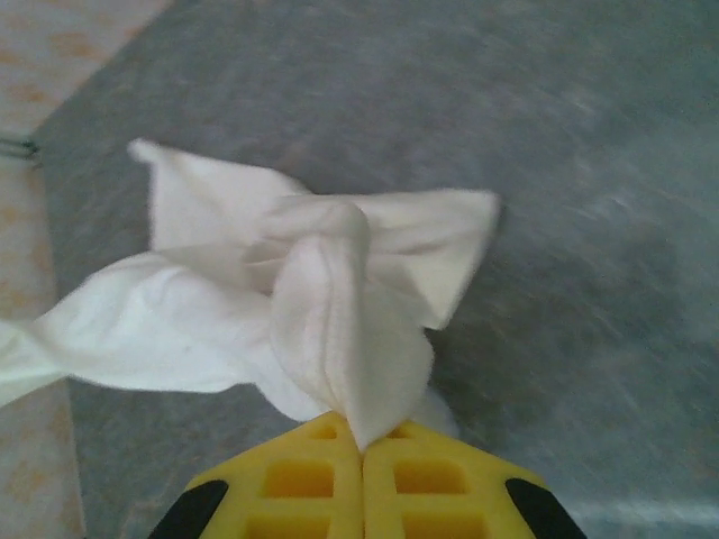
What is the depth value of the point at (x=434, y=243)?
A) 133.6 centimetres B) 275.9 centimetres C) 31.3 centimetres D) 64.7 centimetres

C) 31.3 centimetres

What is the true 3D distance from the point at (x=176, y=129) to the point at (x=449, y=233)?
A) 19.0 centimetres B) 36.2 centimetres

B) 36.2 centimetres

Which of the two, the point at (x=597, y=138) or the point at (x=192, y=69), is further from the camera?
A) the point at (x=597, y=138) B) the point at (x=192, y=69)

B) the point at (x=192, y=69)

